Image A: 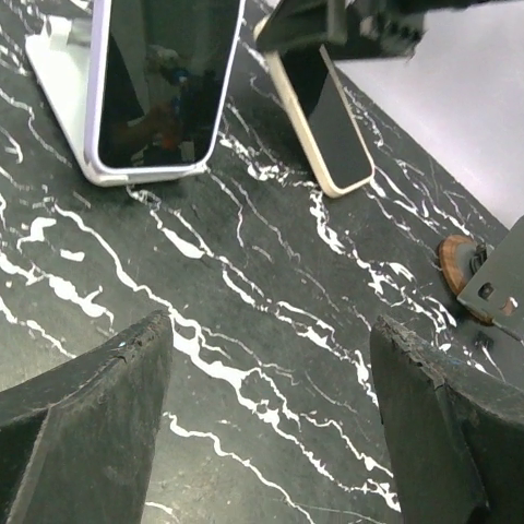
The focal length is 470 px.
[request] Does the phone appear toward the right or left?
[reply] left
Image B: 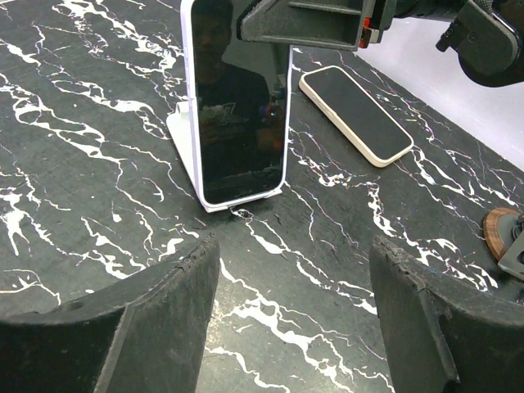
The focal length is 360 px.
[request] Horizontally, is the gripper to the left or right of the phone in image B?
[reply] left
